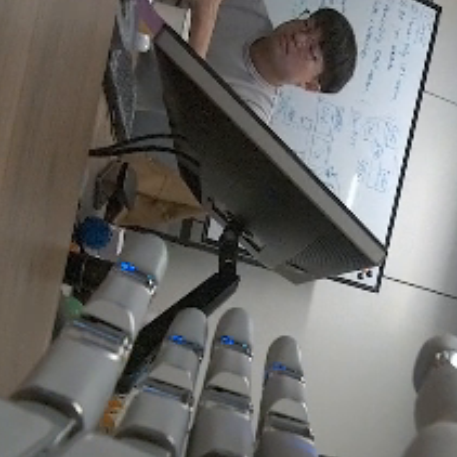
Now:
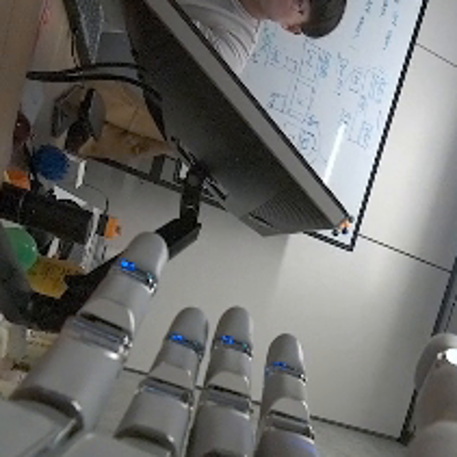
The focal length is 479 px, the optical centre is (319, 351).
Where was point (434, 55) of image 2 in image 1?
[442, 99]
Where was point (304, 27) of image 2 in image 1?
[320, 79]
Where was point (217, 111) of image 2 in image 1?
[256, 167]
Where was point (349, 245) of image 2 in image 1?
[375, 287]
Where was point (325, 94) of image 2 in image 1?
[341, 146]
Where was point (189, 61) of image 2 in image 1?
[229, 124]
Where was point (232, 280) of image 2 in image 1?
[262, 331]
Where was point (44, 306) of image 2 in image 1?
hidden
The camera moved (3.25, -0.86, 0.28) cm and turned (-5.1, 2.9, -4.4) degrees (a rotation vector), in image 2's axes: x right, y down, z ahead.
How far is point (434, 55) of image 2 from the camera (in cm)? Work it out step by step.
In image 1: (442, 99)
Lens distortion: small, but non-square pixels can throw off triangulation
Estimated depth ≈ 225.8 cm
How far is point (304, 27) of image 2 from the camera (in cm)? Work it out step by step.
In image 1: (320, 79)
Lens distortion: small, but non-square pixels can throw off triangulation
Estimated depth ≈ 134.2 cm
